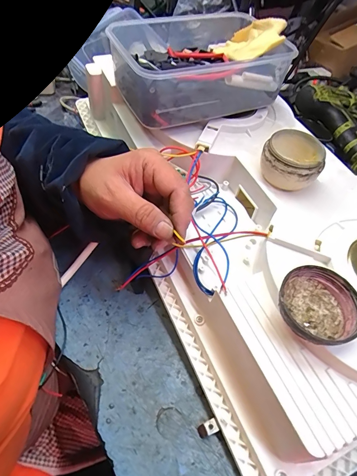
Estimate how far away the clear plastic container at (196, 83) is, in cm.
38.7
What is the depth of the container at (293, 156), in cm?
34.2
